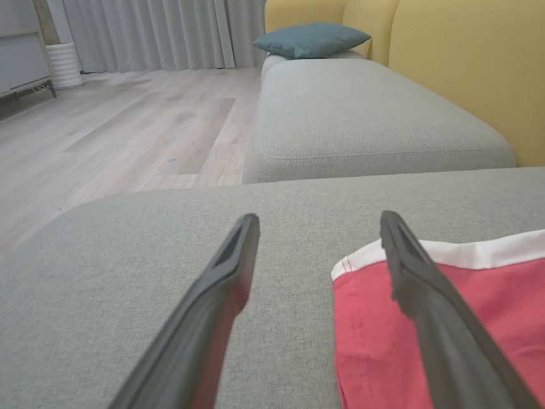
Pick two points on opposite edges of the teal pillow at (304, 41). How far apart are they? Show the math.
Actual span ≈ 62.3 cm
Opposite edges: (256, 46), (368, 35)
Apparent span = sqrt((368 - 256)^2 + (46 - 35)^2) = 113 px
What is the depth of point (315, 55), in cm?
152.5
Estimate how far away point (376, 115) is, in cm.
68.3
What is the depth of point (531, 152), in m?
0.64
